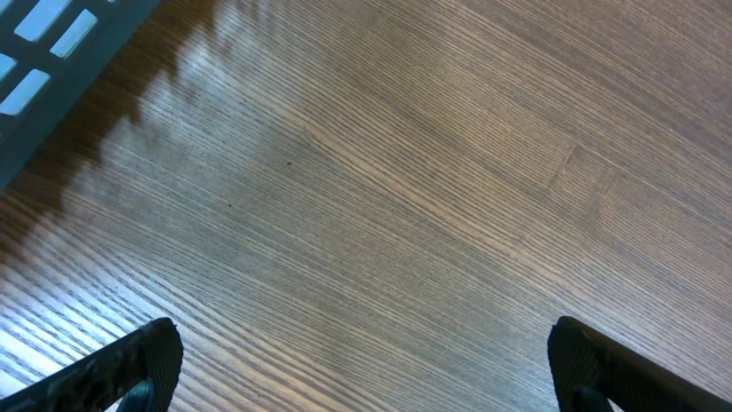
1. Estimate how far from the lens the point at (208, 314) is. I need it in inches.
roughly 9.3in
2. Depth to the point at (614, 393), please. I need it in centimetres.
roughly 7.1cm
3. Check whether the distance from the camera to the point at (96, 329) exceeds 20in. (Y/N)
N
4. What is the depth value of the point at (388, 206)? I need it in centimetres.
roughly 24.9cm
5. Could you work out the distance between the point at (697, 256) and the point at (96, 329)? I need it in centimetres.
roughly 41.6cm
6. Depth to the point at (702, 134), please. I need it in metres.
roughly 0.272m
